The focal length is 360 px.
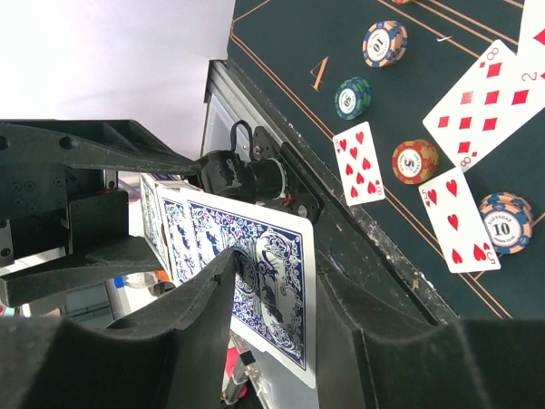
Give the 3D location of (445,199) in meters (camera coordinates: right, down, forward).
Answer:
(0.155, -0.004, 0.316)

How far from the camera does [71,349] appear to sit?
0.035m

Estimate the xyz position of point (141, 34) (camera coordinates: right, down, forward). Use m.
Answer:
(-0.225, -0.291, 0.607)

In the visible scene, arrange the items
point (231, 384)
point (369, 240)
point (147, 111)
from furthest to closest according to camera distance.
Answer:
point (231, 384), point (147, 111), point (369, 240)

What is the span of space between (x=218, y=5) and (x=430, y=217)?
20.68 inches

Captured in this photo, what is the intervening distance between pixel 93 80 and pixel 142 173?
495mm

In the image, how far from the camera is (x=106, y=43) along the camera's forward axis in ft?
1.948

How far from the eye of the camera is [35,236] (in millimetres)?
238

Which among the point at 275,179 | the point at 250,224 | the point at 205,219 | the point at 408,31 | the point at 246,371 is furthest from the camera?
the point at 246,371

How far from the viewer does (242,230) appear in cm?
13.9

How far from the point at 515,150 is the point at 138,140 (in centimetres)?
28.6

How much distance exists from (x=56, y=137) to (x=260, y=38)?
1.363 feet

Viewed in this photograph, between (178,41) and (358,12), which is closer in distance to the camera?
(358,12)

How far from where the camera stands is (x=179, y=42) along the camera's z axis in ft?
2.123

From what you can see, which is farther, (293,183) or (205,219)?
(293,183)

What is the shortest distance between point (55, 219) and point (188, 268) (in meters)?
0.119

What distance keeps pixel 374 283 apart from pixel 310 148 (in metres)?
0.198

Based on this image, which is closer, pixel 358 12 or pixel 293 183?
pixel 358 12

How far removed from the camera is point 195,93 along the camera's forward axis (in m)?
0.751

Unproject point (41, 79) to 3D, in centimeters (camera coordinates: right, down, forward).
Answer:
(-38.3, -20.7, 58.7)

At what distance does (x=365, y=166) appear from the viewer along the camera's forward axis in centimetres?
40.5

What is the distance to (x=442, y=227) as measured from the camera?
0.330m

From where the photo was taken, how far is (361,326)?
0.070 metres
